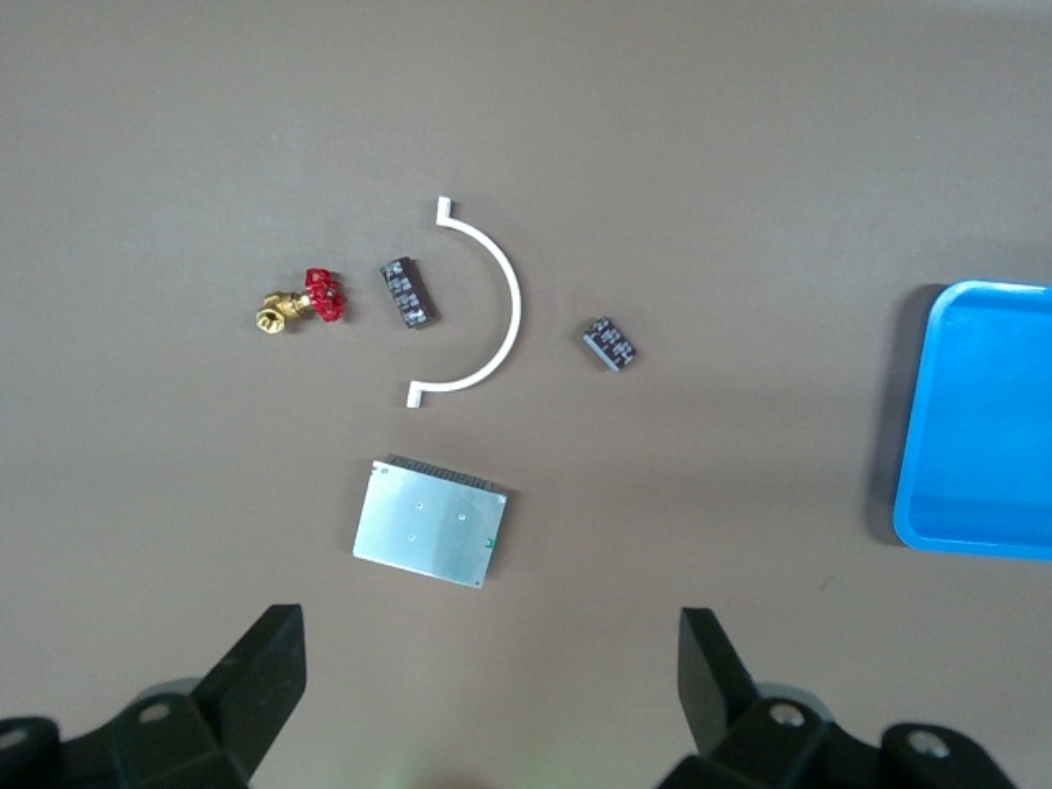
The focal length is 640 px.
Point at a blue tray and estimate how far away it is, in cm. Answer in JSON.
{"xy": [977, 464], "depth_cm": 63.8}
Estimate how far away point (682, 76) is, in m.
0.582
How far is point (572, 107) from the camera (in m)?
0.586
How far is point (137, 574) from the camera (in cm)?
65.4
